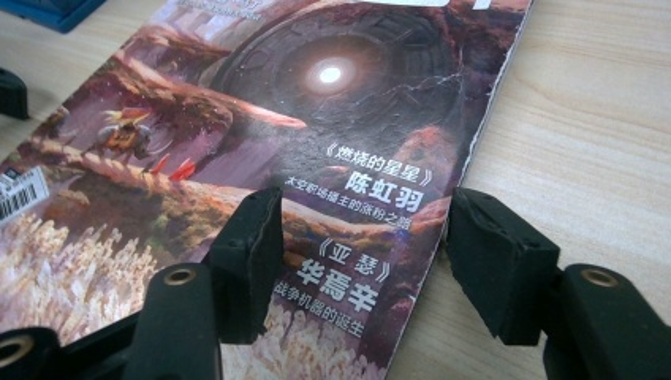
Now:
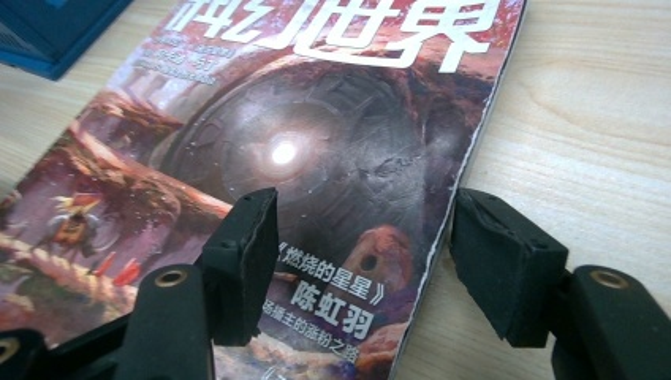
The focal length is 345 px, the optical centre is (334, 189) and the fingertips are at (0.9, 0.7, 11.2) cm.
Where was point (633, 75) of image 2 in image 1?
[607, 61]
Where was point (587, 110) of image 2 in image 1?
[564, 88]
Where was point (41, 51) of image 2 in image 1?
[53, 3]
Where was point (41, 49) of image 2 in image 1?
[54, 1]
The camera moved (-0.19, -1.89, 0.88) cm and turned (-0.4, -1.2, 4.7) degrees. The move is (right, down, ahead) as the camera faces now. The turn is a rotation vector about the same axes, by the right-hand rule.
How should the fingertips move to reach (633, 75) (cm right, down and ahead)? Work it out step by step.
Match in image 1: (607, 61)
Lens distortion: small
Corrected for the turn = (607, 61) rotated by (0.4, 1.2, -4.7) degrees = (608, 33)
Parallax in y = 33 − 75 = -42 px
Pixels from centre = 33 − 189 = -156 px
Depth = (focal length × move down − pixels from centre × move ahead) ÷ parallax = (345 × (-1.89) − (-156) × 0.88) ÷ (-42) = (-652.05 − (-137.28)) ÷ (-42) = -514.77 ÷ (-42) = 12.3 cm
Right of the camera = (x − centre x) × depth ÷ focal length = (633 − 334) × 12.3 ÷ 345 = 10.7 cm
Down from the camera = (y − centre y) × depth ÷ focal length = (75 − 189) × 12.3 ÷ 345 = -4.1 cm
From the fingertips = (right, down, depth) − fingertips = (10.7, -4.1, 12.3) − (0.9, 0.7, 11.2) = (9.8, -4.8, 1.1) cm
Between the fingers? no
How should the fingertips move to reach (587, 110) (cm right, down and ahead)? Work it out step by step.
Match in image 1: (564, 88)
Lens distortion: small
Corrected for the turn = (564, 88) rotated by (0.4, 1.2, -4.7) degrees = (566, 65)
Parallax in y = 65 − 110 = -45 px
Pixels from centre = 65 − 189 = -124 px
Depth = (focal length × move down − pixels from centre × move ahead) ÷ parallax = (345 × (-1.89) − (-124) × 0.88) ÷ (-45) = (-652.05 − (-109.12)) ÷ (-45) = -542.93 ÷ (-45) = 12.1 cm
Right of the camera = (x − centre x) × depth ÷ focal length = (587 − 334) × 12.1 ÷ 345 = 8.9 cm
Down from the camera = (y − centre y) × depth ÷ focal length = (110 − 189) × 12.1 ÷ 345 = -2.8 cm
From the fingertips = (right, down, depth) − fingertips = (8.9, -2.8, 12.1) − (0.9, 0.7, 11.2) = (8.0, -3.5, 0.9) cm
Between the fingers? no
